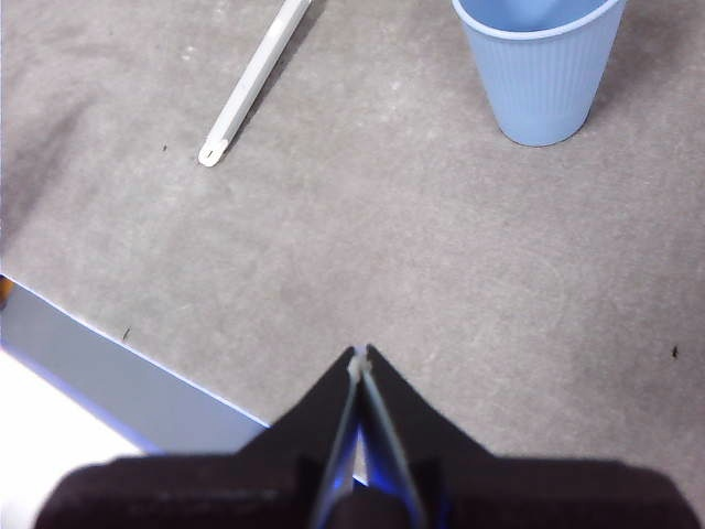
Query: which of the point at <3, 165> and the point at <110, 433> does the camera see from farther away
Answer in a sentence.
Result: The point at <3, 165>, it's more distant.
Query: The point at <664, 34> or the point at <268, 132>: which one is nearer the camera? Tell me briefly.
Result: The point at <664, 34>, I think.
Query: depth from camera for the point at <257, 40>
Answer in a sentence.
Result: The depth is 433 mm.
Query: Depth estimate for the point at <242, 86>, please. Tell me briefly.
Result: 401 mm or so.
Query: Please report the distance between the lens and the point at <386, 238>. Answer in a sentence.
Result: I'd estimate 328 mm.
